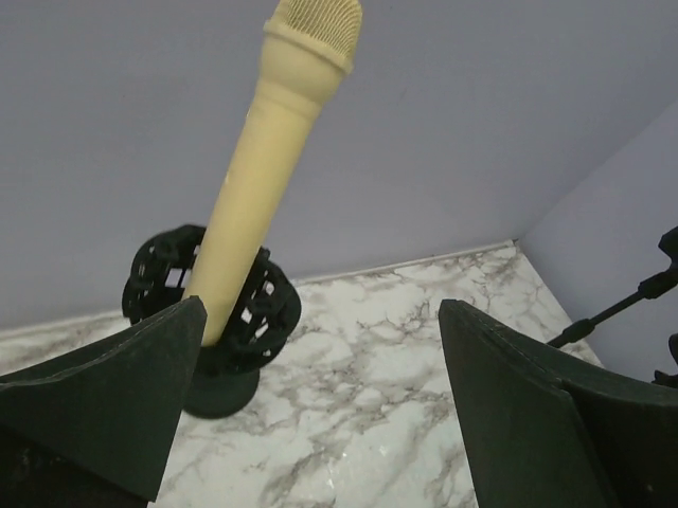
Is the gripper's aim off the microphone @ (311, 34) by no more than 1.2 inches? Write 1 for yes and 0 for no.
0
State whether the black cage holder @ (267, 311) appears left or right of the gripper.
My answer: left.
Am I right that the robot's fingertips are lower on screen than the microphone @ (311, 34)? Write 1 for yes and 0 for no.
1.
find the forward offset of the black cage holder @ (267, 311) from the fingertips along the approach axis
Approx. 2.3 inches.
